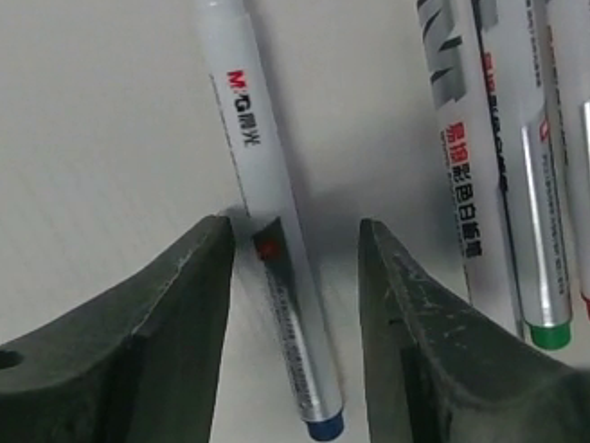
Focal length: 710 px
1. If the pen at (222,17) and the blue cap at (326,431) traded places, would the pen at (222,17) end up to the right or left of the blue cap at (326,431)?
Right
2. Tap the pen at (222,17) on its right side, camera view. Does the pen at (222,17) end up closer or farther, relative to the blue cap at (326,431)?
Farther
